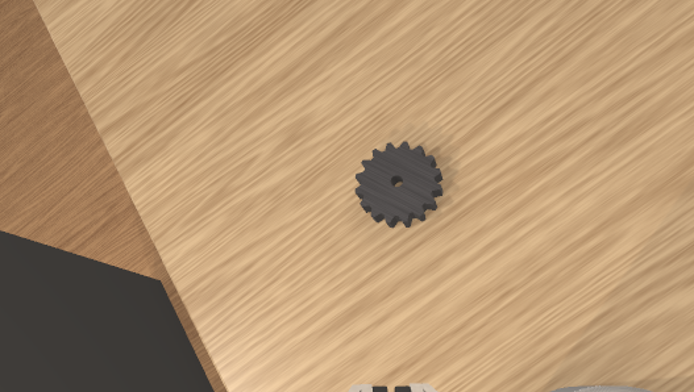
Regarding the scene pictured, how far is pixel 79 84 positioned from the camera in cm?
43.8

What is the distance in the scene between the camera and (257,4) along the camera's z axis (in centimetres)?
41.3

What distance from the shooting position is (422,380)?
11.72 inches

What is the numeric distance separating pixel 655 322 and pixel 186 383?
3.076 ft

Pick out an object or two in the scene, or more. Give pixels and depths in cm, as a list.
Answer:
- gear (403, 196): 32.0 cm

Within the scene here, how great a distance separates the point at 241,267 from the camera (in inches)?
13.61

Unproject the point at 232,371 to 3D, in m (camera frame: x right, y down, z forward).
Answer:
(-0.071, 0.107, 0.325)

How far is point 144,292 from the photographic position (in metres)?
1.122

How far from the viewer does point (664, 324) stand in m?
0.279

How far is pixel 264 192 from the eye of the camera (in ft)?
1.177

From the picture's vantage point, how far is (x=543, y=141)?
1.058ft

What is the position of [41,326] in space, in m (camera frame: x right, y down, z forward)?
(-0.451, 0.194, 0.762)
